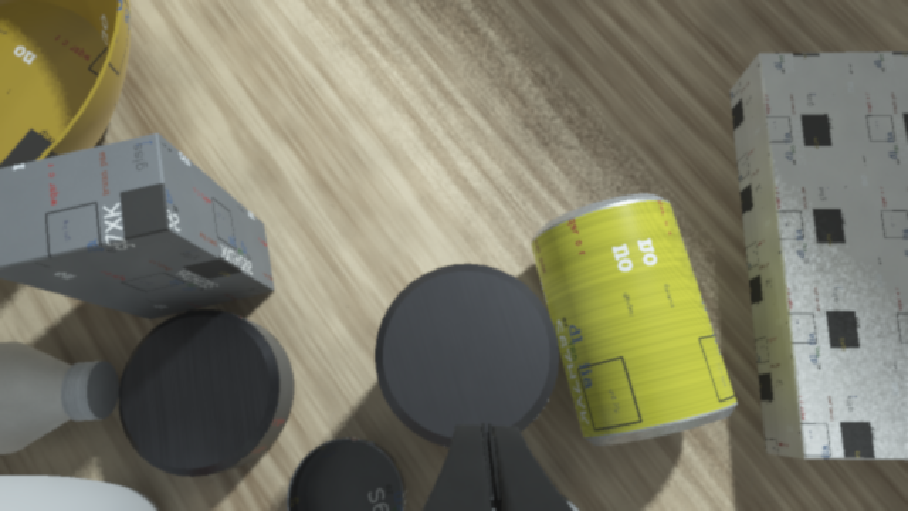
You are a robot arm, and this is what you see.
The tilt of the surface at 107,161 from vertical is 90 deg.
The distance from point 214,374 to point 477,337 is 16 cm.
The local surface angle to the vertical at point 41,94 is 90 deg.
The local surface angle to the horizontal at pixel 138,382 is 0 deg.
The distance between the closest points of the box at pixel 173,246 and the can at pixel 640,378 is 15 cm.
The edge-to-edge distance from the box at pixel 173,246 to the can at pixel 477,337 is 9 cm.
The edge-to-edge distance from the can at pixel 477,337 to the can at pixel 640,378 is 1 cm.
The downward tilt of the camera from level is 76 deg.
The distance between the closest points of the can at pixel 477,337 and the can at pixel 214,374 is 6 cm.
